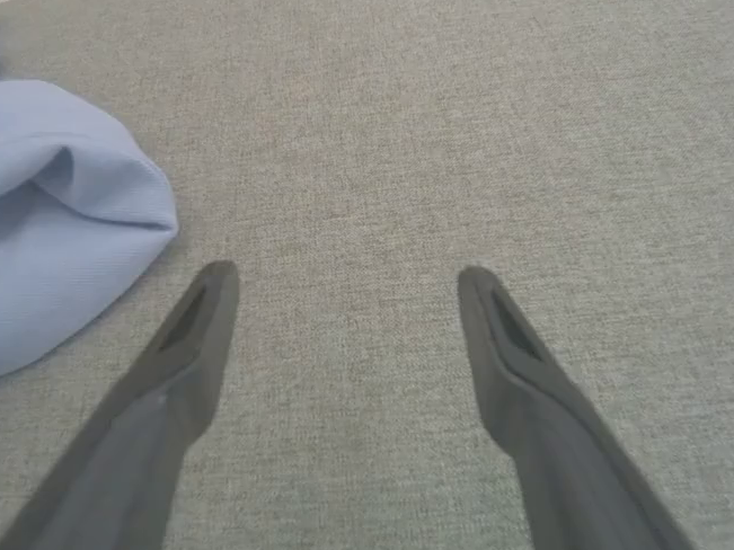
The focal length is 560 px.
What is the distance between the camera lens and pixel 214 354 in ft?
0.30

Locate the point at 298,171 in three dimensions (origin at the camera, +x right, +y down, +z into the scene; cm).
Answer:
(-2.5, -3.8, 20.3)

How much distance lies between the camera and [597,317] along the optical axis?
0.16m

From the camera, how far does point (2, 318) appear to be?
159 millimetres

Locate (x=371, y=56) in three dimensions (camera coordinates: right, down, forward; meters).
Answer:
(0.003, -0.096, 0.237)

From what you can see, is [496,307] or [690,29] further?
[690,29]

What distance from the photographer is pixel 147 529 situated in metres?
0.07

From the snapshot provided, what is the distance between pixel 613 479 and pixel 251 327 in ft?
0.40

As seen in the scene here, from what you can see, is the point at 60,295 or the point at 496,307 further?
the point at 60,295

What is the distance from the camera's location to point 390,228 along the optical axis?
7.28 inches

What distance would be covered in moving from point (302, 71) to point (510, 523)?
18.8cm

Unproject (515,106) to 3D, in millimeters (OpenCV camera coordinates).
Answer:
(57, -64, 210)

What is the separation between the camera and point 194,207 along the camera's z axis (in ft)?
0.65

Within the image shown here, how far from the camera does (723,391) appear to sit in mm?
150

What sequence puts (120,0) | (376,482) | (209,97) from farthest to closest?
(120,0), (209,97), (376,482)

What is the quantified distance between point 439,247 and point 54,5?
0.30 m

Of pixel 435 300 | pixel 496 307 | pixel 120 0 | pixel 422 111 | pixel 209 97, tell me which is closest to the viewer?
pixel 496 307

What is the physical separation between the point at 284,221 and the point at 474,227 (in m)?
0.06

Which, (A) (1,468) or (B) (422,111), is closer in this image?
(A) (1,468)

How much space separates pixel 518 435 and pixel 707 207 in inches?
5.33

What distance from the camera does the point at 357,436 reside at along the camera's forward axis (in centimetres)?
15.3

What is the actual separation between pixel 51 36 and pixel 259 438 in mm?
268

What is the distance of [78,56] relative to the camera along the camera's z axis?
0.27m
